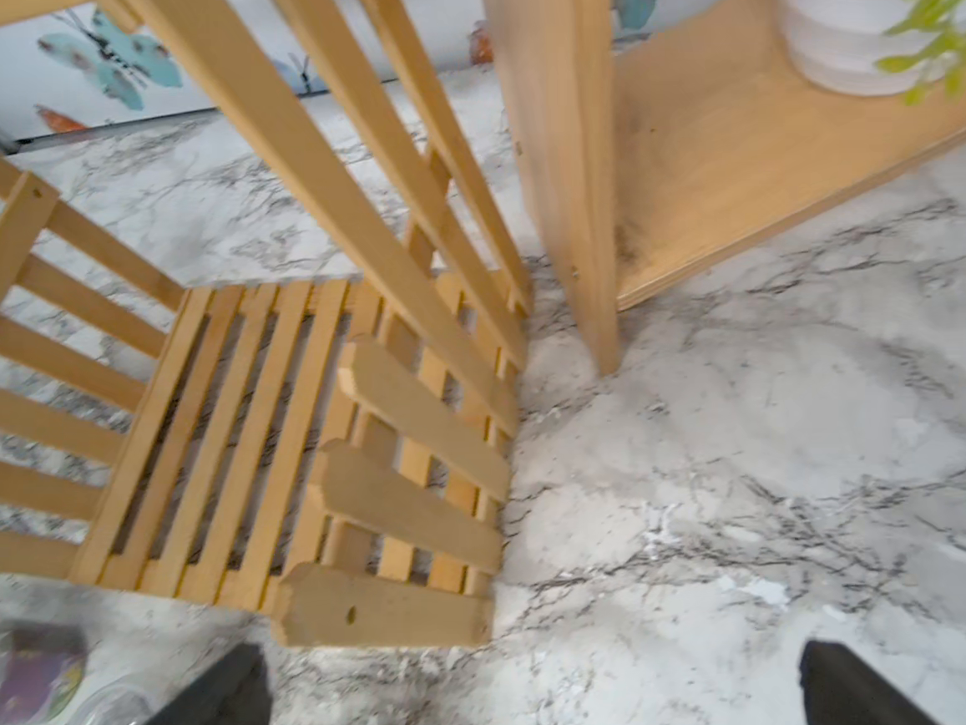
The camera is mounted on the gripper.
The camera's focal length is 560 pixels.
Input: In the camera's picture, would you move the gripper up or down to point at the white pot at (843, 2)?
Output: up
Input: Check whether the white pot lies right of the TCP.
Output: yes
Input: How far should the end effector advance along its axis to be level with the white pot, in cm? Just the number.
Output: 21.7
